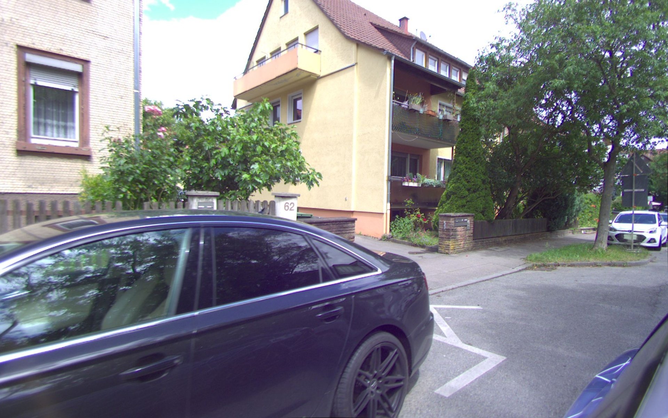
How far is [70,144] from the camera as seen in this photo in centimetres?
677

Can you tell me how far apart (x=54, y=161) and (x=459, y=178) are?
11489 mm

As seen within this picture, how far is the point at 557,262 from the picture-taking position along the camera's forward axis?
9258 mm

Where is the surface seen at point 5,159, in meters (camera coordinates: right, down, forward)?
(-5.75, -0.78, 6.12)

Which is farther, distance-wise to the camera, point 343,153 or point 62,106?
point 343,153

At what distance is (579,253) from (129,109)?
12.0 metres

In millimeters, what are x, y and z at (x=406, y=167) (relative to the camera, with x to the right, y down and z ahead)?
(3679, -1715, 16469)

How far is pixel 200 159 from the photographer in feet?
36.3

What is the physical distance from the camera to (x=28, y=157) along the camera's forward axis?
632 centimetres

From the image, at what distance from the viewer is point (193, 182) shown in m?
11.7

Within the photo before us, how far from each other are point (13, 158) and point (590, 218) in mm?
26756

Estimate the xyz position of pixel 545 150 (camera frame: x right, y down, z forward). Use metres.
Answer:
(9.14, -2.23, 14.64)

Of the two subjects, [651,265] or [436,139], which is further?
[436,139]

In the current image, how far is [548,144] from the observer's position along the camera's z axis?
47.7 ft

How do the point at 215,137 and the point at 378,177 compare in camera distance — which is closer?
the point at 215,137

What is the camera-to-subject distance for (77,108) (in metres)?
6.84

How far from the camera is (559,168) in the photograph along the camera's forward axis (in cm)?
1481

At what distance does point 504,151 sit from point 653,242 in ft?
20.4

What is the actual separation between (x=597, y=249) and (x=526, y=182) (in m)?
6.50

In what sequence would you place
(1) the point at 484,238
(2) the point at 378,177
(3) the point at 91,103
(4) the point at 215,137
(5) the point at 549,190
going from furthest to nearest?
(5) the point at 549,190
(2) the point at 378,177
(1) the point at 484,238
(4) the point at 215,137
(3) the point at 91,103

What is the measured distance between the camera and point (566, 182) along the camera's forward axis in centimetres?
1426

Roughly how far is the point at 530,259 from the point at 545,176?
9.87 meters

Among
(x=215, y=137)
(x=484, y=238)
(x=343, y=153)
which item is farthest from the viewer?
(x=343, y=153)
